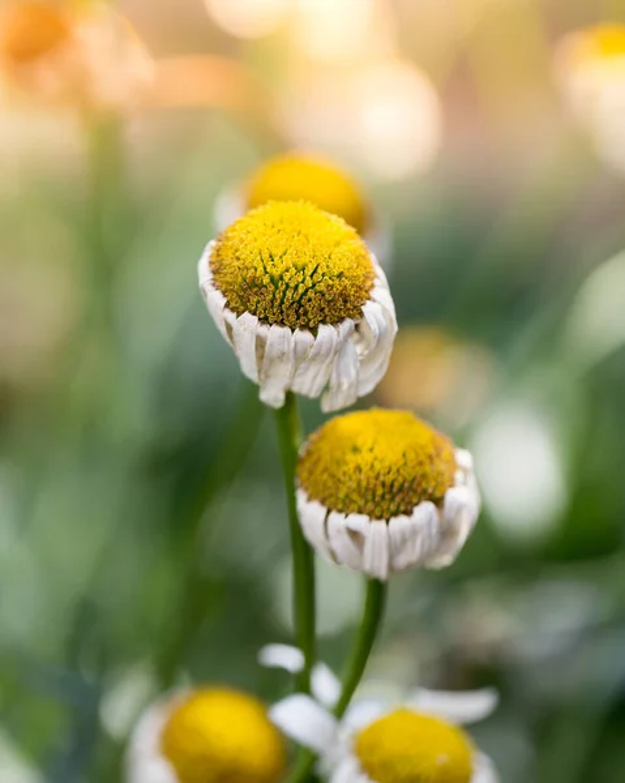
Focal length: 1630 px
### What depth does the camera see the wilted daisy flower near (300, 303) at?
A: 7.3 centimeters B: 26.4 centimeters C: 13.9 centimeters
C: 13.9 centimeters

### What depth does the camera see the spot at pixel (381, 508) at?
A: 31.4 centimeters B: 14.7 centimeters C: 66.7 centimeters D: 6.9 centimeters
B: 14.7 centimeters

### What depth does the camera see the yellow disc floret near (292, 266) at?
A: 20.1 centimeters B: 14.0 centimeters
B: 14.0 centimeters

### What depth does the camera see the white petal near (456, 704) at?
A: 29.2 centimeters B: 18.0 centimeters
B: 18.0 centimeters

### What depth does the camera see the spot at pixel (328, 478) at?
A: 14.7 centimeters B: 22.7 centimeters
A: 14.7 centimeters

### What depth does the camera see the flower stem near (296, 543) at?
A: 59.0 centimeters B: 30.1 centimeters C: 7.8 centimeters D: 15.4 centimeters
D: 15.4 centimeters

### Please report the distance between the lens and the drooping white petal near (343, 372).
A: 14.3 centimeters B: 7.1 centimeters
A: 14.3 centimeters

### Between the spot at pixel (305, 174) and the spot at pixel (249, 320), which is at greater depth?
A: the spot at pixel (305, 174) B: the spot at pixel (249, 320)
A: the spot at pixel (305, 174)

